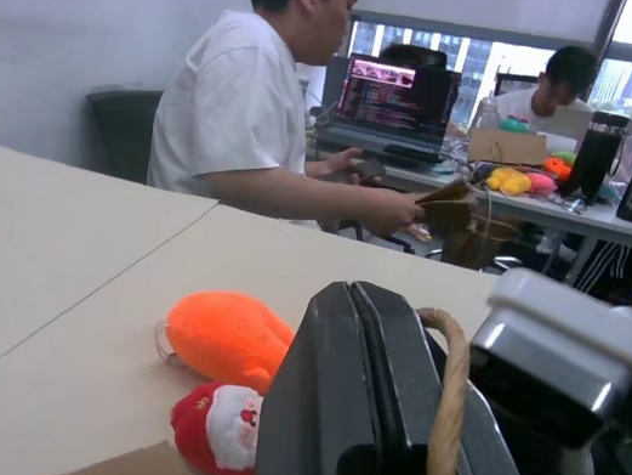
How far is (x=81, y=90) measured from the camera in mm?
910

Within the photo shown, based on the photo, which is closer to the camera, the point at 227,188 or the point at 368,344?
the point at 368,344

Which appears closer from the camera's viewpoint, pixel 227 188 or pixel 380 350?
pixel 380 350

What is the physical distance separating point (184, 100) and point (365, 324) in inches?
35.34

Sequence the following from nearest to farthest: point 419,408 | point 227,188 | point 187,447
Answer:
1. point 419,408
2. point 187,447
3. point 227,188

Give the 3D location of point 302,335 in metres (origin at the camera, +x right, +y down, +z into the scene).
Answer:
(-0.002, 0.016, 0.077)

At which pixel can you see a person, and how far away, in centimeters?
(256, 107), 84.7 centimeters

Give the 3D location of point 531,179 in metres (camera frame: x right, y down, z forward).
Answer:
(0.467, -0.125, 1.057)

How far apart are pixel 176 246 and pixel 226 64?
16.13 inches

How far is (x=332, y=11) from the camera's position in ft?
3.057

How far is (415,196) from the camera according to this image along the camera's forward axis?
872 millimetres

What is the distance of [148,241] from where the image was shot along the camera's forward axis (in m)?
0.566

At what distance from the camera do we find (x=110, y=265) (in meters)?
0.499

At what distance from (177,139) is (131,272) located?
46.8cm

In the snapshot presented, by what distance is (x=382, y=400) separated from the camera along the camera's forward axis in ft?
0.199

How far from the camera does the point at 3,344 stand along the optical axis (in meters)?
0.358

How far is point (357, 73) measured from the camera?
1.250 m

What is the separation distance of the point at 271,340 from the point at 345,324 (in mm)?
269
